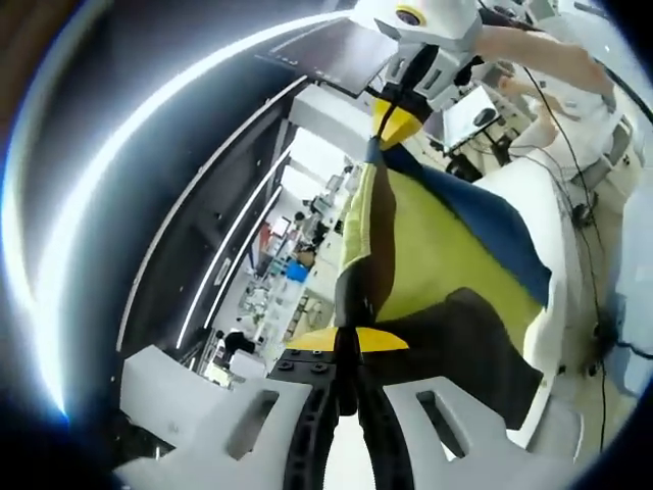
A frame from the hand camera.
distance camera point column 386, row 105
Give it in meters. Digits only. 0.18
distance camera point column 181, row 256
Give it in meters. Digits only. 2.96
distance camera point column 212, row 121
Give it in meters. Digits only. 2.24
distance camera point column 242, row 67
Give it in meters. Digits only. 2.02
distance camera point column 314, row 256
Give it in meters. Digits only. 2.74
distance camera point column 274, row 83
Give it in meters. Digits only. 2.99
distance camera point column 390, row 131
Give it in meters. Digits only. 0.18
